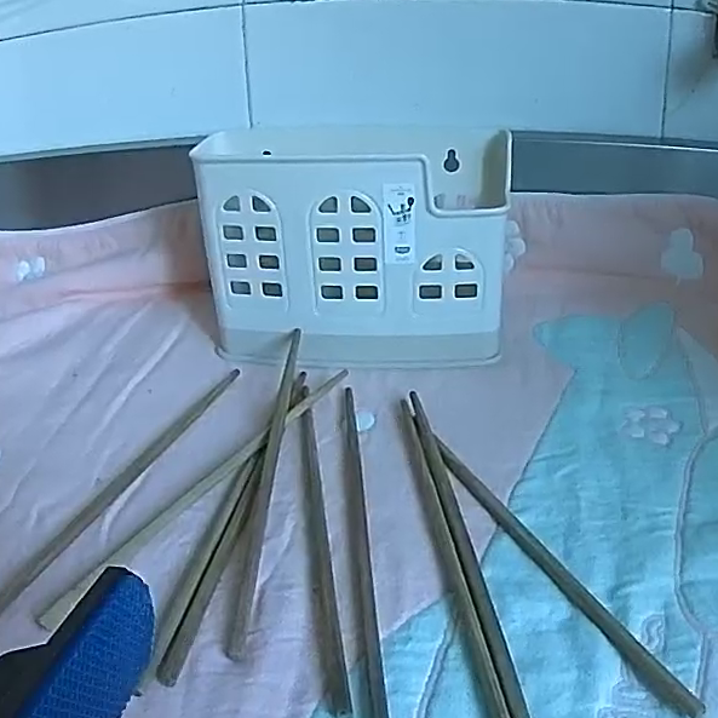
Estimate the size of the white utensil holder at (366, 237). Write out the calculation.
True size ≈ 18.9 cm
Edge pixels: (206, 247), (505, 247)
Size in the image = 505 − 206 = 299 px
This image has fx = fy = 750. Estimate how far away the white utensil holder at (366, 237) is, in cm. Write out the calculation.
Distance = focal length × true size ÷ size in the image = 750 × 18.9 ÷ 299 = 47.4 cm
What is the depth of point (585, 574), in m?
0.332
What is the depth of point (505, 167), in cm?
45.6
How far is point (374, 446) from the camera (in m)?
0.416
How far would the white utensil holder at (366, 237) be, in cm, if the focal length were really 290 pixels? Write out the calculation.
Distance = focal length × true size ÷ size in the image = 290 × 18.9 ÷ 299 = 18.3 cm
